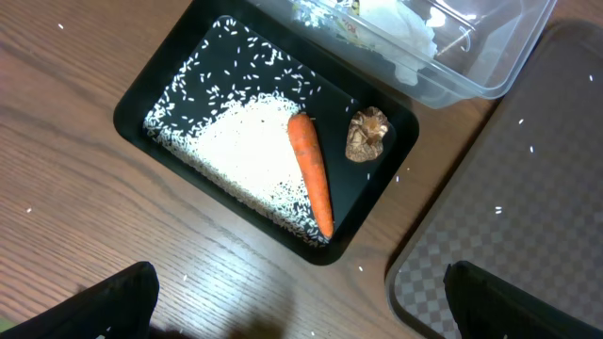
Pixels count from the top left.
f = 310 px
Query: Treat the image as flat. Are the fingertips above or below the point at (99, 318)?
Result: above
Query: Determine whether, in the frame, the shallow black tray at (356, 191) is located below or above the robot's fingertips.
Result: above
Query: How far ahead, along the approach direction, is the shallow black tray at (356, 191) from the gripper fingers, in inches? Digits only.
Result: 9.0
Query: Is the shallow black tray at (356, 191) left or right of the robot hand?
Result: right
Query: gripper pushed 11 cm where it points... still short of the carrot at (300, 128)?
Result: yes
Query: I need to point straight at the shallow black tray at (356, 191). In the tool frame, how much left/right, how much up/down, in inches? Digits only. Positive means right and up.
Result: (2.4, -4.0)
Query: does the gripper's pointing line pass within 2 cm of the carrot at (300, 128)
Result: no
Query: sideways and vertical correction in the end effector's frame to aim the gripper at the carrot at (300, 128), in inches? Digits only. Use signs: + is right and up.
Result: (-0.1, -1.2)
